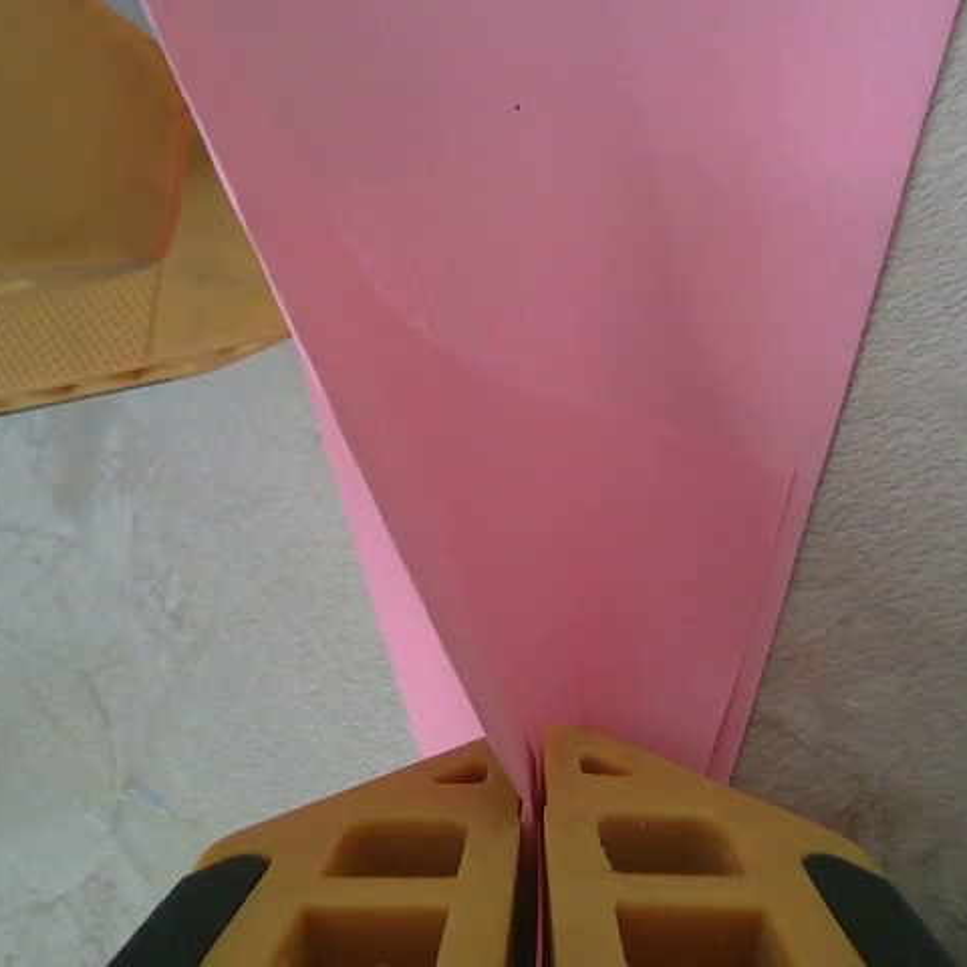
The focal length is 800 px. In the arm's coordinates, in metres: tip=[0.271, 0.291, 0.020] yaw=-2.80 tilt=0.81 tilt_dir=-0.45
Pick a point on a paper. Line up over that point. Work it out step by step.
Paper: at (569, 236)
Going straight down, the gripper lands at: (581, 748)
Error right in the image ~ 0.003 m
Error up in the image ~ 0.064 m
Image right, in the arm's axes = (cos(yaw), sin(yaw)) = (cos(-2.80), sin(-2.80)) = (-0.942, -0.335)
Image up, in the arm's axes = (-sin(yaw), cos(yaw)) = (0.335, -0.942)
Move = error right * image right + error up * image up = 0.003 * (-0.942, -0.335) + 0.064 * (0.335, -0.942) = (0.019, -0.061) m
Goal = tip + move = (0.271, 0.291) + (0.019, -0.061) = (0.290, 0.230) m
Distance to move = sqrt(0.019**2 + (-0.061)**2) = 0.064 m
Lined up already (within 0.02 m)? 0.064 >= 0.02, so no
